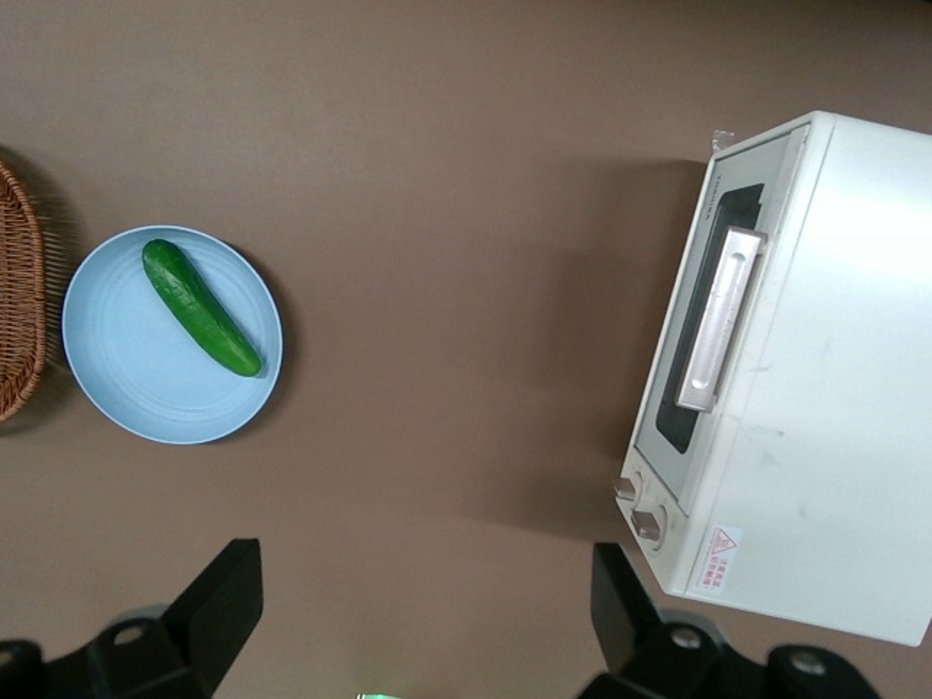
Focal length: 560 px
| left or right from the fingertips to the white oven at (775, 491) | Right |
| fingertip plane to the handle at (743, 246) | 24.9 cm |
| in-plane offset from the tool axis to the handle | 19.7 cm to the right, 9.5 cm up |
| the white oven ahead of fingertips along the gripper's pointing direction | 24.0 cm |
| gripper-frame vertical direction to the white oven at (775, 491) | Down |
